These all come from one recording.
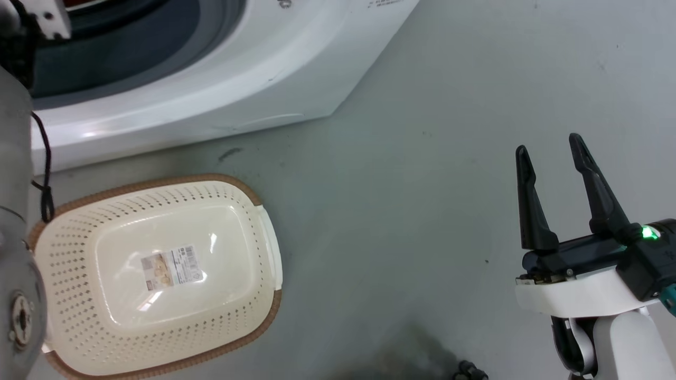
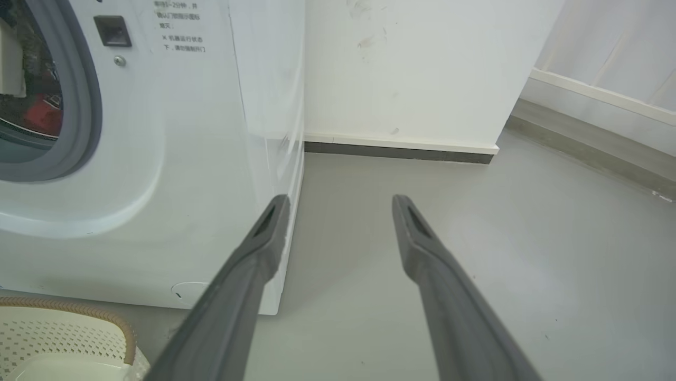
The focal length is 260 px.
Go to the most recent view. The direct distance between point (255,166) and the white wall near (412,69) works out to 26.5 inches.
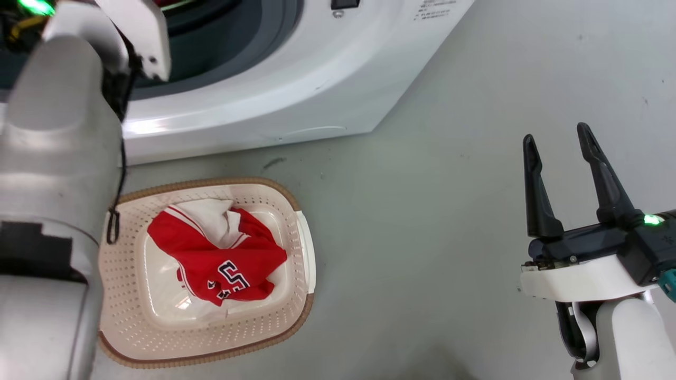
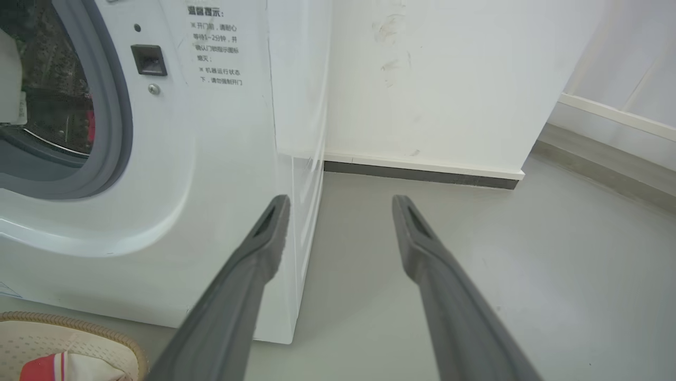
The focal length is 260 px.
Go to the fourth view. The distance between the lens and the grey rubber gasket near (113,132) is 9.3 inches.
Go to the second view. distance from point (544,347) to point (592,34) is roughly 51.5 inches
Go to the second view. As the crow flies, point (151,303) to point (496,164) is 44.0 inches.
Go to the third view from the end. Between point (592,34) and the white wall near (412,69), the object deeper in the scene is point (592,34).
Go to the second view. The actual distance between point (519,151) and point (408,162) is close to 20.2 inches.
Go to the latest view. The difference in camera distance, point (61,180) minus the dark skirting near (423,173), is -24.9 inches.
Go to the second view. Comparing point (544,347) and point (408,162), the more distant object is point (408,162).
